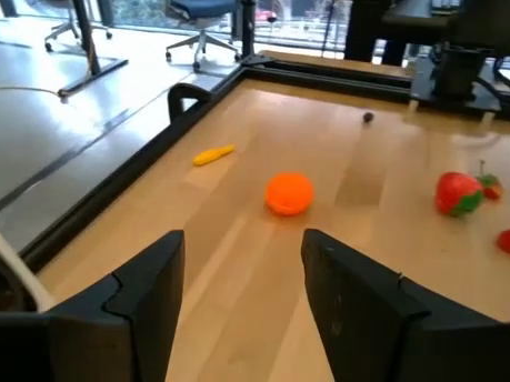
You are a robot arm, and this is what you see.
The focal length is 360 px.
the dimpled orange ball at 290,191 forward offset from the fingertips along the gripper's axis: 27.5 cm.
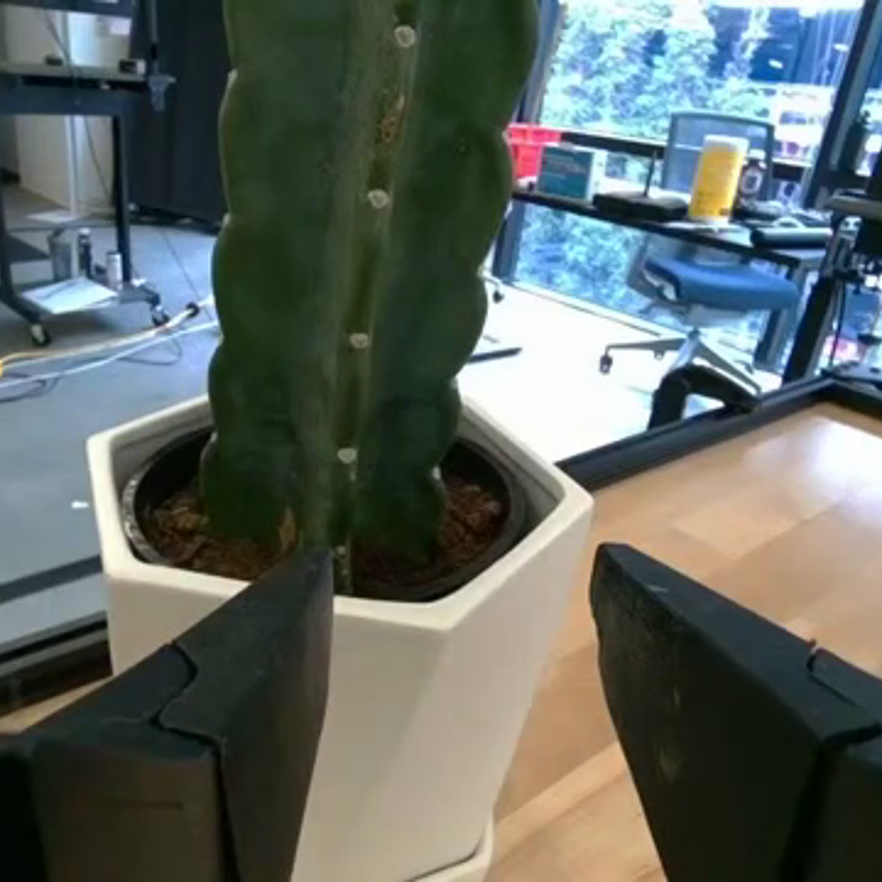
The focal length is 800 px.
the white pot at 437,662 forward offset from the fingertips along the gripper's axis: 4.8 cm.
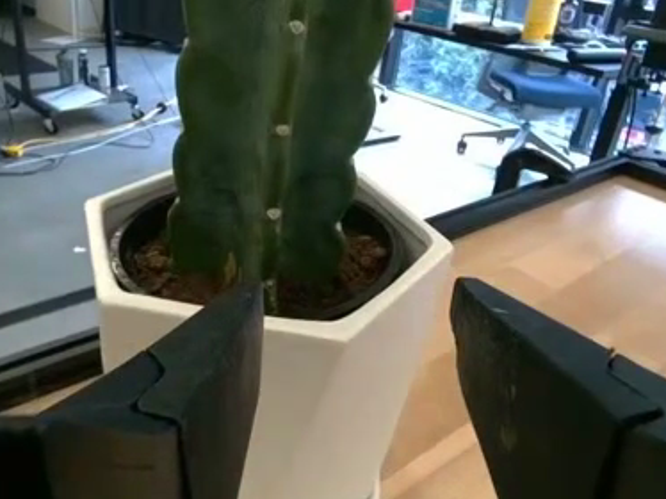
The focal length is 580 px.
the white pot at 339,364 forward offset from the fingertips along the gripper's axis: 4.8 cm.
